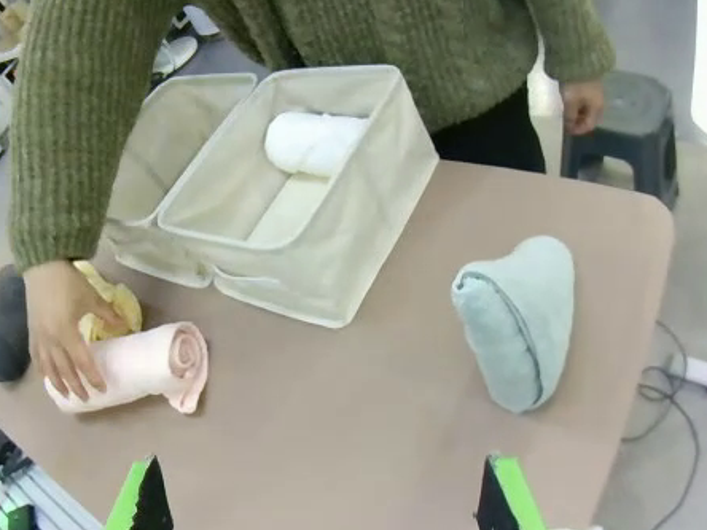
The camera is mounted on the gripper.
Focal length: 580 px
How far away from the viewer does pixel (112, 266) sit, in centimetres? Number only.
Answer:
86.4
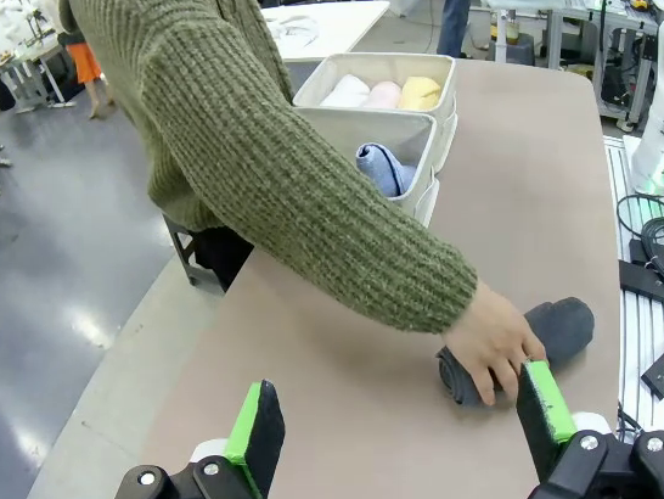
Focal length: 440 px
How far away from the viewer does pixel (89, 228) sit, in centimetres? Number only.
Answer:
235.7
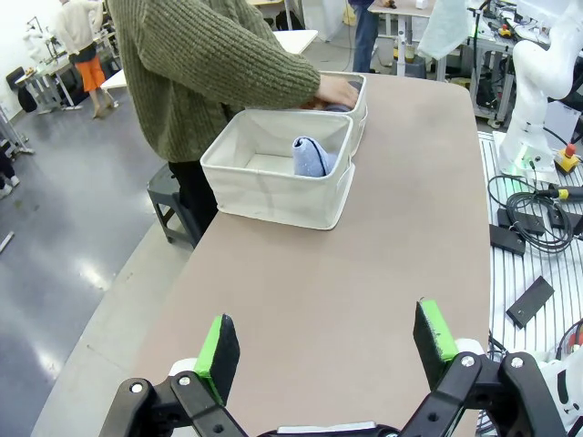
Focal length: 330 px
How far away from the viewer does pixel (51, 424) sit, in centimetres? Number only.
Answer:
115.2
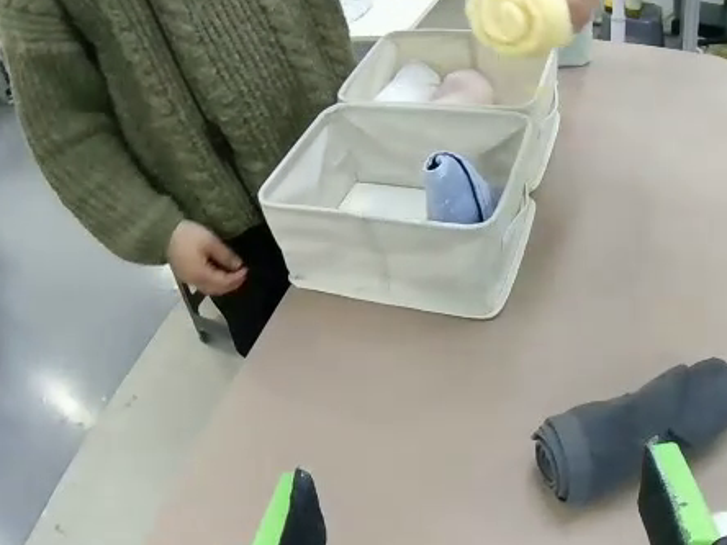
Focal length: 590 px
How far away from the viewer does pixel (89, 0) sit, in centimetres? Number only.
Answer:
55.8
